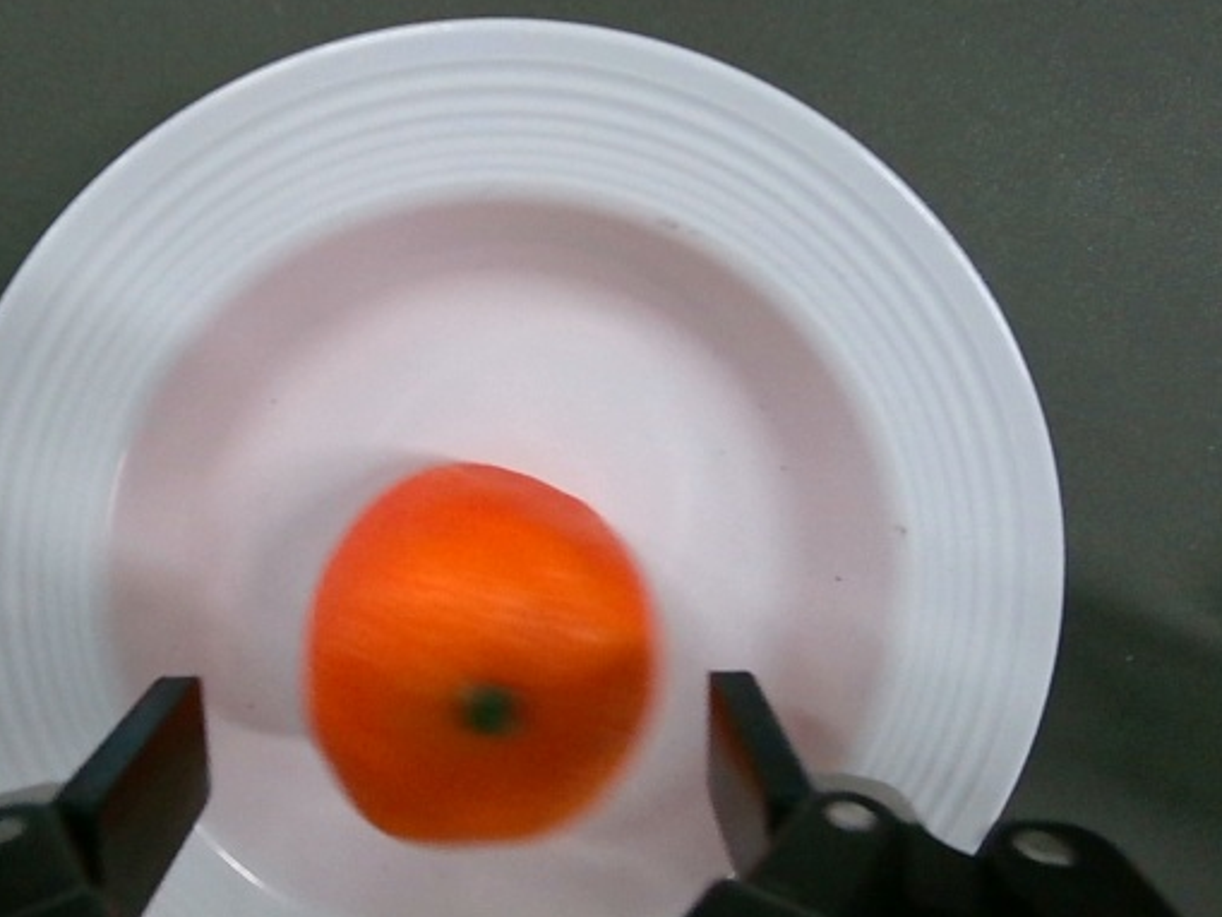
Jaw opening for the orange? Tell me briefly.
Roughly 0.060 metres.
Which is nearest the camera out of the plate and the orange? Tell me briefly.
Should be the orange.
